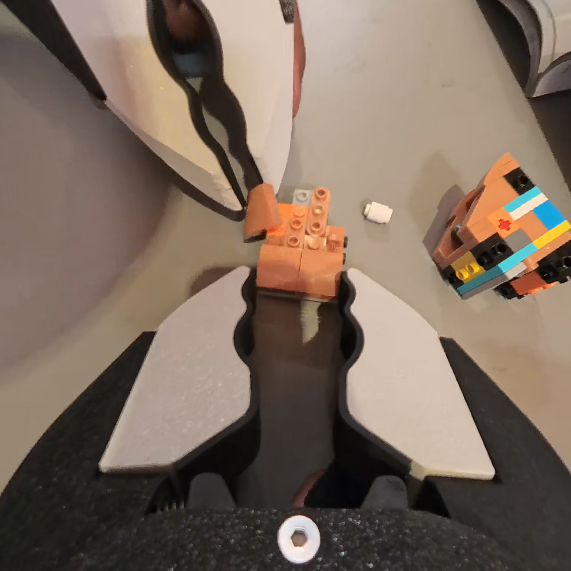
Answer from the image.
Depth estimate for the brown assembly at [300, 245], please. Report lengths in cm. 14.2
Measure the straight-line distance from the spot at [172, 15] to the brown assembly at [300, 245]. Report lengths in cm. 9.7
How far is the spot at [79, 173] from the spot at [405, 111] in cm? 16.1
